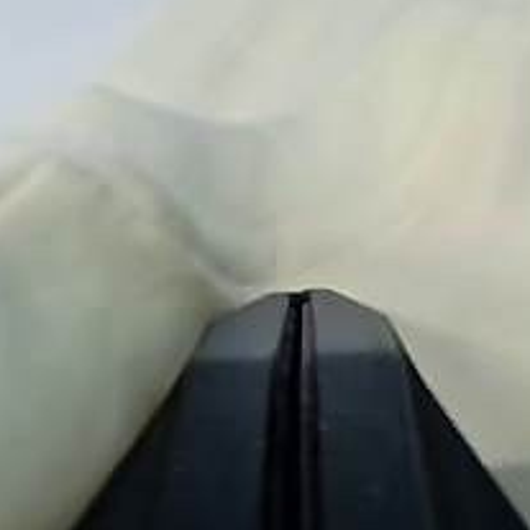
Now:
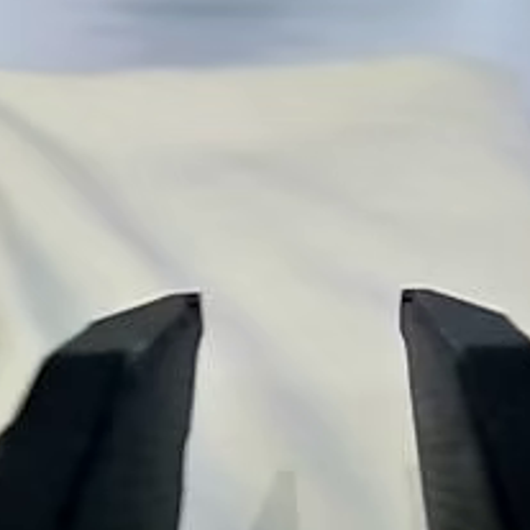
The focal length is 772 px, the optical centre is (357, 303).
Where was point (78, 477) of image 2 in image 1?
on the gripper
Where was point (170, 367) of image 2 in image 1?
on the gripper
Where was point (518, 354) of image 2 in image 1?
on the gripper
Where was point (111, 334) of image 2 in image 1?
on the gripper
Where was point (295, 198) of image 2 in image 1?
out of view
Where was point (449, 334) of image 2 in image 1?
on the gripper
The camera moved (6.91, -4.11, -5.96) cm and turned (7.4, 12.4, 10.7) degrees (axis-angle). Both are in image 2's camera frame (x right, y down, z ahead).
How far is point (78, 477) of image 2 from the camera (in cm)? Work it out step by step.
In image 1: it moves with the camera, so can't triangulate
Depth ≈ 6.3 cm
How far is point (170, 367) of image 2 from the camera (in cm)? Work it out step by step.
In image 1: it moves with the camera, so can't triangulate
Depth ≈ 8.3 cm
